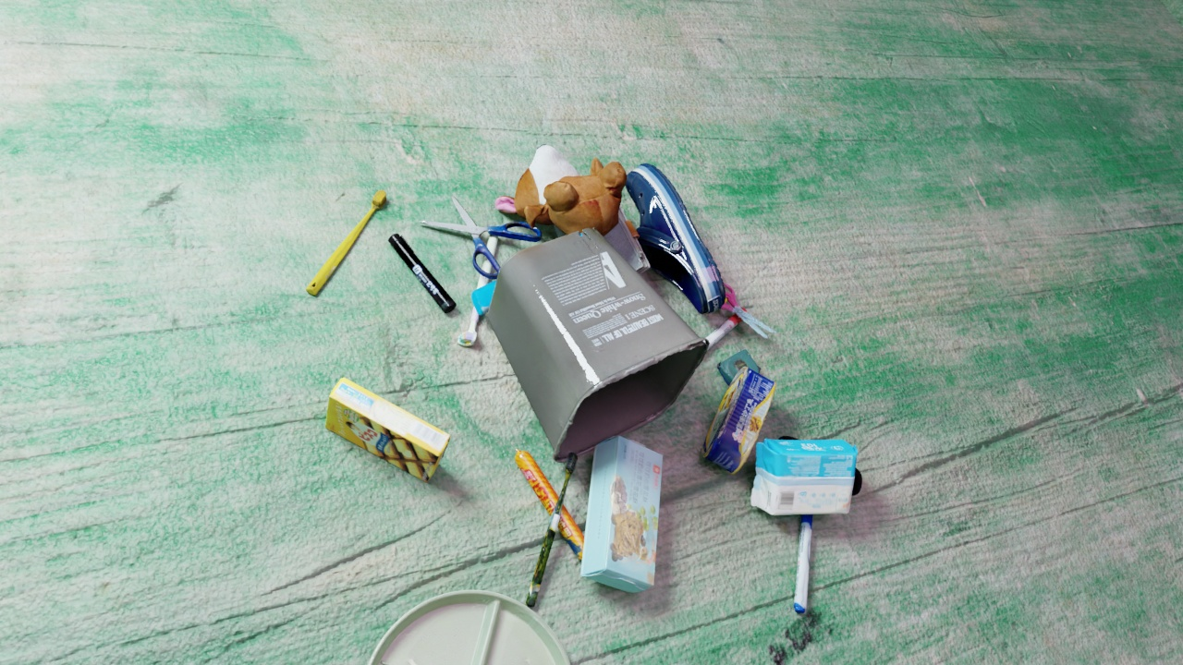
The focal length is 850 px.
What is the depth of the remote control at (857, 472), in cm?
117.3
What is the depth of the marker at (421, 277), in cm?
113.0
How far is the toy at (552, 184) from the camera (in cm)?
116.3
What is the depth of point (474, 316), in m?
1.139
